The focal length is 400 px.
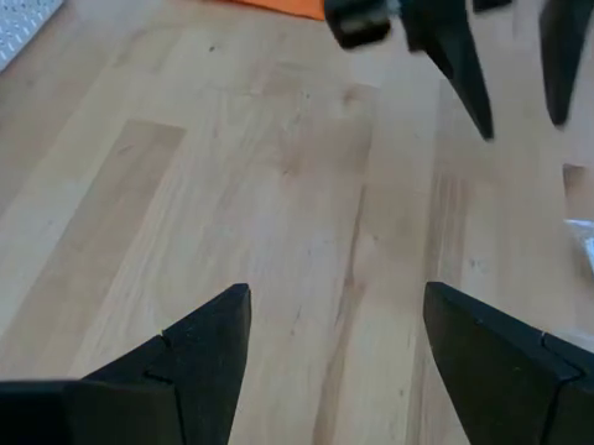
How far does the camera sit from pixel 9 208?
272 mm

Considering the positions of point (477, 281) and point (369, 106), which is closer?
point (477, 281)

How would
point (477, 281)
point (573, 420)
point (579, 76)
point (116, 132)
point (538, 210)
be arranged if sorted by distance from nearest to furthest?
point (573, 420) → point (477, 281) → point (538, 210) → point (116, 132) → point (579, 76)

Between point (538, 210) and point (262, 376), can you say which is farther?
point (538, 210)

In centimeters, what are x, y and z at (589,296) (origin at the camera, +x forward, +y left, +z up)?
(24.2, -17.9, -4.5)

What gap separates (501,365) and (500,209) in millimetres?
229

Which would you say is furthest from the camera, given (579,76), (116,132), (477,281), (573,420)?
(579,76)

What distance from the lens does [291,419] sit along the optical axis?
209mm

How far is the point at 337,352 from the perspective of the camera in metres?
0.226

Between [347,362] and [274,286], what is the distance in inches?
2.44

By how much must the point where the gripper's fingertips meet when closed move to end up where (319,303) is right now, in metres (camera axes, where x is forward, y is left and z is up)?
(0.131, -0.003, -0.028)

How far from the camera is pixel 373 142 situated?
302 millimetres

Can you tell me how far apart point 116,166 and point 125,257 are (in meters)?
0.076

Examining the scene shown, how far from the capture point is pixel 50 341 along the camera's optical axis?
0.228m

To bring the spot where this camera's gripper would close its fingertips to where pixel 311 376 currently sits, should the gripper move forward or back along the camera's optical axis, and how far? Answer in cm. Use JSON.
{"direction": "forward", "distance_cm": 11.0}

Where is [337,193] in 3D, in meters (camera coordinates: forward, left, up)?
(0.279, -0.028, 0.020)

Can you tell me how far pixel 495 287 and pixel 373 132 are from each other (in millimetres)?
140

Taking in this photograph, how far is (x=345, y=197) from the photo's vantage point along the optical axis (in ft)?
0.911

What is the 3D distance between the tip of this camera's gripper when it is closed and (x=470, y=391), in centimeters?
4.0

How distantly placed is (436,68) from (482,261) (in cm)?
18.0

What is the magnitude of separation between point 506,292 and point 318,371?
12.5 cm

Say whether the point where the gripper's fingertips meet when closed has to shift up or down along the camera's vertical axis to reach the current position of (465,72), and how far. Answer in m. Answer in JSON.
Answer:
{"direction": "up", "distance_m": 0.094}

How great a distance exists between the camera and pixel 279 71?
0.340 meters

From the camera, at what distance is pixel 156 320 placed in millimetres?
235

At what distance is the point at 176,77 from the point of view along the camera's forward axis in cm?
33.6

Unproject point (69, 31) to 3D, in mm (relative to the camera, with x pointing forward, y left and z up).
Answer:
(364, 207, 174)

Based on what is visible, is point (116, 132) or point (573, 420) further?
point (116, 132)
